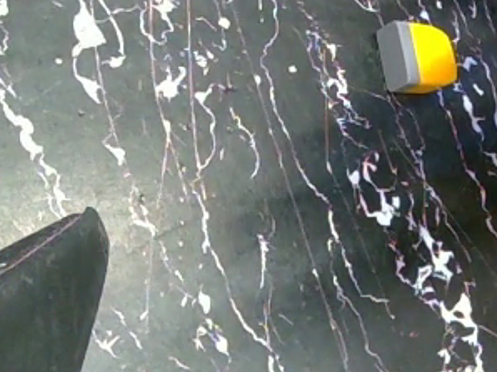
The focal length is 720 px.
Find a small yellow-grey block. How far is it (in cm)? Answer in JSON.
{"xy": [414, 55], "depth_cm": 45.8}
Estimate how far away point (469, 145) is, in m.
0.504
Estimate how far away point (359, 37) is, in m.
0.466
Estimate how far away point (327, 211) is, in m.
0.412
